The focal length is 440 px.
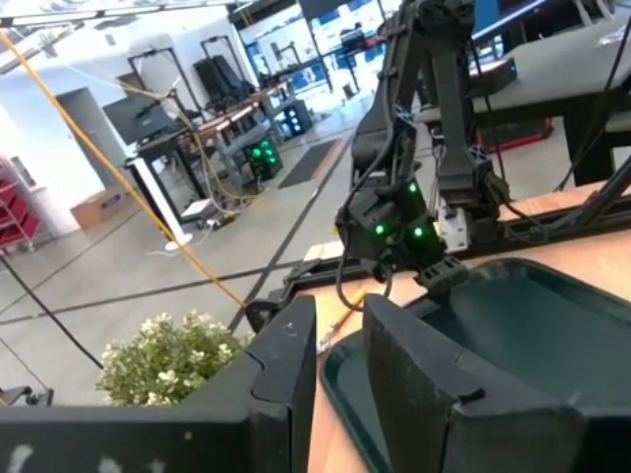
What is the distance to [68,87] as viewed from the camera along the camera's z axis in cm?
567.4

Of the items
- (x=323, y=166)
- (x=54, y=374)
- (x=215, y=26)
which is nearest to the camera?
(x=54, y=374)

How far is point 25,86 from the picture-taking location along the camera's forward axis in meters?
5.925

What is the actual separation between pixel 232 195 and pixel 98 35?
293.2 centimetres

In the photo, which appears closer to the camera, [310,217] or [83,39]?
[310,217]

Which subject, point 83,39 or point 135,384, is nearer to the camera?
point 135,384

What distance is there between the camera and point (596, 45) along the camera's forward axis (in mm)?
1114

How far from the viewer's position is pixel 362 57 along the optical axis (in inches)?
235.11

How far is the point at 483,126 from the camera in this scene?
1.037 meters

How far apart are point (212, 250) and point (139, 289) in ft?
2.428

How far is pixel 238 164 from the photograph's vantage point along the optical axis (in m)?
5.527

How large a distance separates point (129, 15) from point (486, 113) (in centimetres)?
603.0

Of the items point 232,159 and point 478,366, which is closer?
point 478,366

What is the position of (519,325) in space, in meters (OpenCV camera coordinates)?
(0.269, 0.119, 0.583)

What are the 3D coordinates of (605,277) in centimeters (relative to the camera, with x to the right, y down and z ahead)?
(39.9, 5.6, 60.7)

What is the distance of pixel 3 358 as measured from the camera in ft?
12.029

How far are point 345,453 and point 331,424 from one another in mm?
51

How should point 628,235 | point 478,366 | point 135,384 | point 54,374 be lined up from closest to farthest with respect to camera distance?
point 478,366
point 135,384
point 628,235
point 54,374

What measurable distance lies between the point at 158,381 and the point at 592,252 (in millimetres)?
627

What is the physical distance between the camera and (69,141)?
20.878 feet

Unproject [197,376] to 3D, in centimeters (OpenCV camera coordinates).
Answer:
(-10.9, 12.9, 39.8)

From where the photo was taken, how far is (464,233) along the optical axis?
745 millimetres

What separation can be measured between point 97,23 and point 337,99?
330.4 cm
